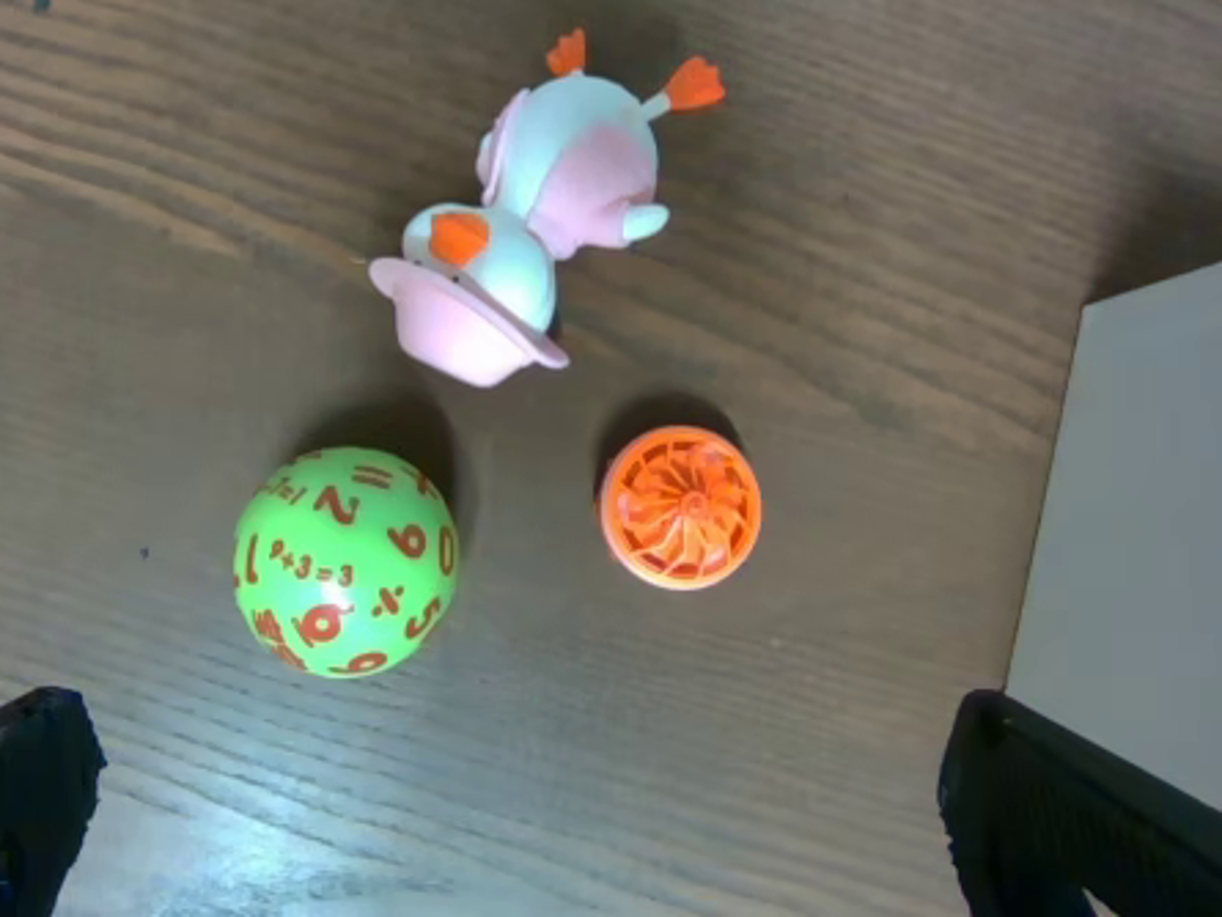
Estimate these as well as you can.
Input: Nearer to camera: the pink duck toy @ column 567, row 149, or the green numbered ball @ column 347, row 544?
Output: green numbered ball
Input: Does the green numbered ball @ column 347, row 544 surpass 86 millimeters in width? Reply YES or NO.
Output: NO
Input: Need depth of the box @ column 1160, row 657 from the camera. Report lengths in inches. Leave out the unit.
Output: 10
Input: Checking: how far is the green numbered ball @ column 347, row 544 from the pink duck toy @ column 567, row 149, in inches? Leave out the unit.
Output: 5
